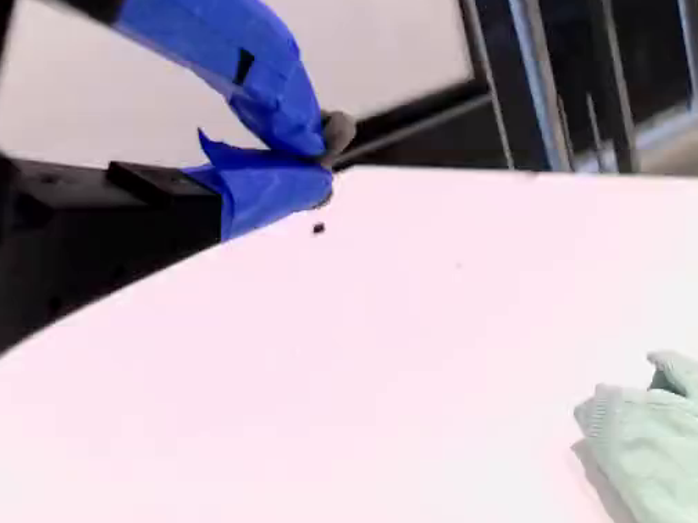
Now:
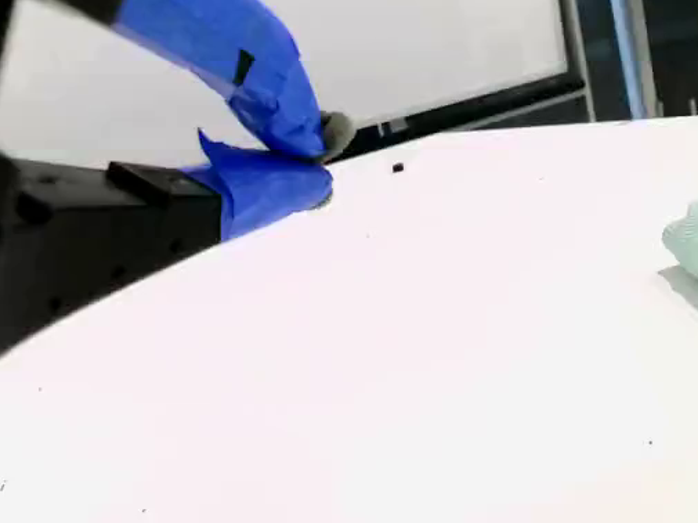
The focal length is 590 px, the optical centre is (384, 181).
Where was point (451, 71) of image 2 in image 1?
[360, 79]
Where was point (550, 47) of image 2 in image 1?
[455, 48]
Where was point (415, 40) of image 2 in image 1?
[321, 51]
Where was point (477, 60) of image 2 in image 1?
[385, 66]
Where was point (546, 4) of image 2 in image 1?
[447, 6]
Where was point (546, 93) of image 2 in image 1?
[455, 93]
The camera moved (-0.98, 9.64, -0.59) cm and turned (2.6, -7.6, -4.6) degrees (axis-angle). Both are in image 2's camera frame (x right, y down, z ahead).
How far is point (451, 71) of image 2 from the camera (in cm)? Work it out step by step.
Same point in image 1: (360, 79)
Lens distortion: too large to triangulate
Depth ≈ 149.9 cm
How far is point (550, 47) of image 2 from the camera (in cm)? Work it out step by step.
Same point in image 1: (455, 48)
Lens distortion: too large to triangulate
Depth ≈ 163.6 cm
